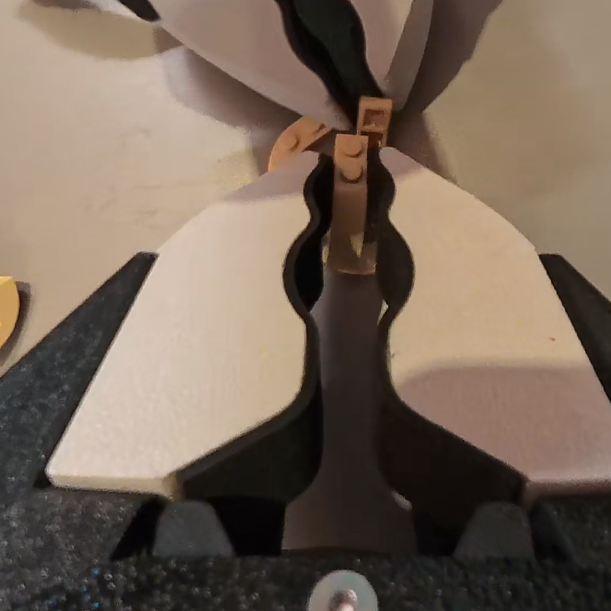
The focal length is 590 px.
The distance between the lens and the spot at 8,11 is 178 mm.
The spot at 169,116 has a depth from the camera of 166 mm.
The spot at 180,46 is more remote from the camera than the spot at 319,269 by 58 mm.
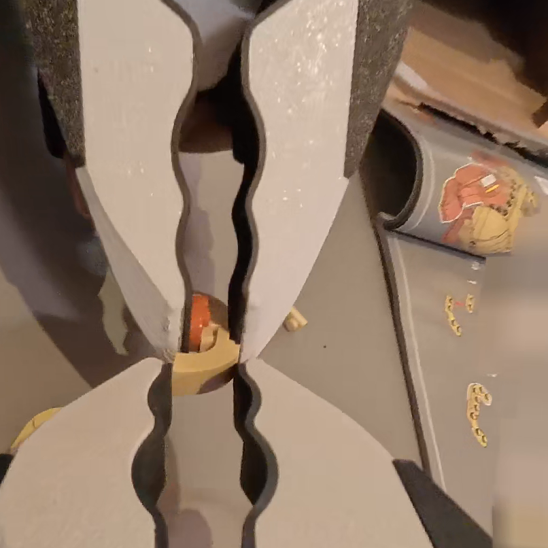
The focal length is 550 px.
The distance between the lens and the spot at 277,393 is 110 mm.
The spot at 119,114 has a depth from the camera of 138 mm.
